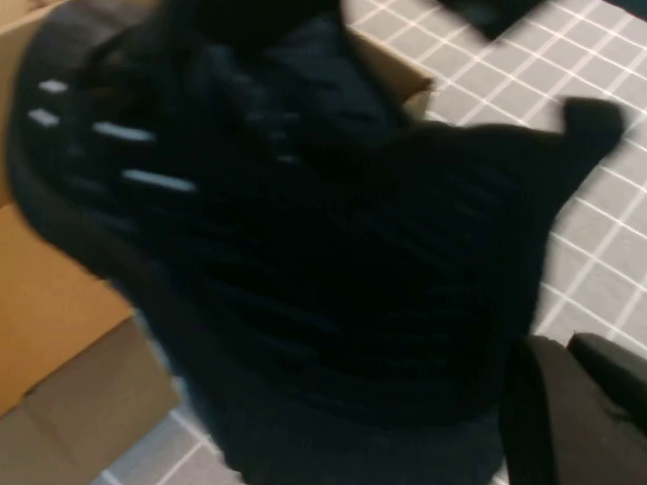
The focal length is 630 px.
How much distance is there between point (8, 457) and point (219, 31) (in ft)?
0.678

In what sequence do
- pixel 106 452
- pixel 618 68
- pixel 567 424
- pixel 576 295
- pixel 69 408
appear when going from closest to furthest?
pixel 567 424
pixel 69 408
pixel 106 452
pixel 576 295
pixel 618 68

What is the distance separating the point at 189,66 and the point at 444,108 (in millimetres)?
425

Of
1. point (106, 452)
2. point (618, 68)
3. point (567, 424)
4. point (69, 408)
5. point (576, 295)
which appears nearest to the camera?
point (567, 424)

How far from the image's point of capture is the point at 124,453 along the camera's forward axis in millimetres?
367

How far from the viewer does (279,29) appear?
0.570 feet

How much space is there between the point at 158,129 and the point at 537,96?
1.612 ft

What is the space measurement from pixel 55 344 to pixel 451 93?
392 mm

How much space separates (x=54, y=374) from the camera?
0.260 meters

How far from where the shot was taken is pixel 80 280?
1.400ft

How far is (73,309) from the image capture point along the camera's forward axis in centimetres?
41.3

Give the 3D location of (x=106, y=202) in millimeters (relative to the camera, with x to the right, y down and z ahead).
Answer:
(-61, -11, 180)

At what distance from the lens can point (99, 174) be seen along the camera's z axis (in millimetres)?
182

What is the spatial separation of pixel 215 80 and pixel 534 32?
0.557 m

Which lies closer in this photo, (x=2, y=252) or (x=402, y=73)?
(x=402, y=73)

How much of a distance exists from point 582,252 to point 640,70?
9.91 inches

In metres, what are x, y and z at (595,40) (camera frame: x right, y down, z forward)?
(0.273, -0.203, 0.652)

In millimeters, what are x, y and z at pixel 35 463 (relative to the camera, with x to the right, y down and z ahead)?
(-132, 102, 291)

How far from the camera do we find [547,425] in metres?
0.084

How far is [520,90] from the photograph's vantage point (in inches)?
23.30

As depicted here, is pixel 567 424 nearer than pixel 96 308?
Yes

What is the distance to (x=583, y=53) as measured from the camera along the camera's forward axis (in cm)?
63.7

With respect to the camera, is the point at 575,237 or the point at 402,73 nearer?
the point at 402,73
